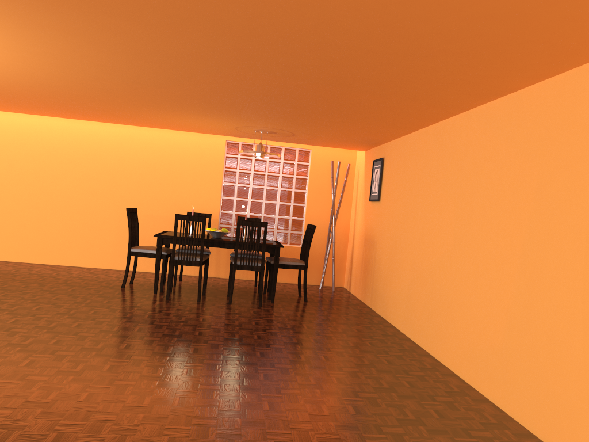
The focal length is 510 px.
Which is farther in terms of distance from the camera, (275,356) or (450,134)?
(450,134)

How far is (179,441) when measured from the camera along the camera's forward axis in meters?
2.00

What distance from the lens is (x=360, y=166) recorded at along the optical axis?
6.30 metres

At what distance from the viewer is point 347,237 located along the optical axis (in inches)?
258

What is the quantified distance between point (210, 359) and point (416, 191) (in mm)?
2207

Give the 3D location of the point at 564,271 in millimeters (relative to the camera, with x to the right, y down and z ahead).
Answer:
(1211, 228, 2287)

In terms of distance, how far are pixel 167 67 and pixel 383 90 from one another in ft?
4.28

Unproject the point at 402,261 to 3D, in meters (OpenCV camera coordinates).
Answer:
(0.94, 0.35, 4.43)

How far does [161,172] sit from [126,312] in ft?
8.51

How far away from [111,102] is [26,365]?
248 cm

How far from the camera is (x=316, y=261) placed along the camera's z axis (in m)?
6.53

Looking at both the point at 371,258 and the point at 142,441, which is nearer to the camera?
the point at 142,441

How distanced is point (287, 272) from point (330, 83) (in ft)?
12.3

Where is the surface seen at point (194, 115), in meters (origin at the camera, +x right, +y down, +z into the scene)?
(-0.92, -0.97, 4.68)

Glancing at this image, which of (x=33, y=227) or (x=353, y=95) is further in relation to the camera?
(x=33, y=227)

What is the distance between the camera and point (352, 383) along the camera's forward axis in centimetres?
289

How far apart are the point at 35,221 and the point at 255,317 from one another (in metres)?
3.40

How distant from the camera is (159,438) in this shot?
201 centimetres

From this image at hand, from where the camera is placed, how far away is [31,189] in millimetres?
6097

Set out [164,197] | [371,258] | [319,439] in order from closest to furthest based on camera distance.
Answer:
1. [319,439]
2. [371,258]
3. [164,197]

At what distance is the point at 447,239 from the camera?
3.56 m

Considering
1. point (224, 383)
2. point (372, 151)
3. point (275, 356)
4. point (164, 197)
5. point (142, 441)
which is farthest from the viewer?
point (164, 197)

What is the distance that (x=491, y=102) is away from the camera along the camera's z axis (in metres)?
3.11
